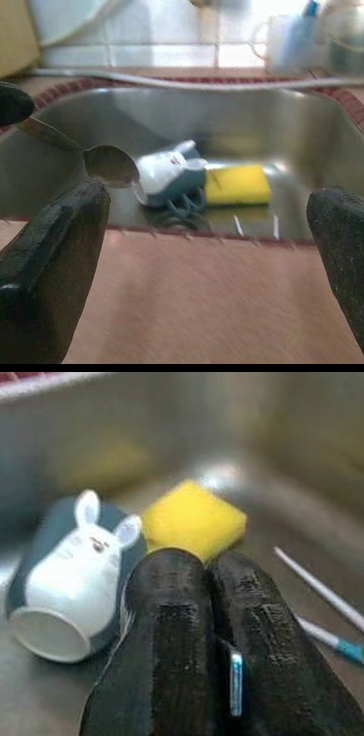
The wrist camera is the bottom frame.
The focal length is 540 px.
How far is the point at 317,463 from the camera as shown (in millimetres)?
426

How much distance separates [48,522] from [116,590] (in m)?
0.069

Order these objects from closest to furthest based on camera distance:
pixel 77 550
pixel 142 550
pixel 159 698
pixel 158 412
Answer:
pixel 159 698 → pixel 77 550 → pixel 142 550 → pixel 158 412

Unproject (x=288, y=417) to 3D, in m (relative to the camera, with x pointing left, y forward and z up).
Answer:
(-0.086, 0.426, 0.111)

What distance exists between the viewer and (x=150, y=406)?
0.408 metres

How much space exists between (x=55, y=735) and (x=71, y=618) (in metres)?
0.073

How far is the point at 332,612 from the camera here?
0.383 metres

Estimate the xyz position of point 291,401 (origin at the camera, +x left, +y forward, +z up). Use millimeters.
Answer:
(-87, 418, 121)

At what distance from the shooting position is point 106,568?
335 mm

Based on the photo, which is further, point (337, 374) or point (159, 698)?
point (337, 374)

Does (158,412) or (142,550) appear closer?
(142,550)

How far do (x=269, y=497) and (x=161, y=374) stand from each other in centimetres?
14.3

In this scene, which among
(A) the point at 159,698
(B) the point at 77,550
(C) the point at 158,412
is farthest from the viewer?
(C) the point at 158,412

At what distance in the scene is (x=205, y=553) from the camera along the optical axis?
41.2cm

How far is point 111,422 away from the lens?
395mm

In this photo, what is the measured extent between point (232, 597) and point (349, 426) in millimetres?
345

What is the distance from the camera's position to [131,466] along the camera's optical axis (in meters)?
0.431

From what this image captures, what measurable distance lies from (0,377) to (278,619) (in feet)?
1.062

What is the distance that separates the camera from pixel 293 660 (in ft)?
0.225

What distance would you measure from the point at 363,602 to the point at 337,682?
0.335m

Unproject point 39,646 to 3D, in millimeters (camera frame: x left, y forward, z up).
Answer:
(91, 339, -59)

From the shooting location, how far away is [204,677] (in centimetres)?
6.4
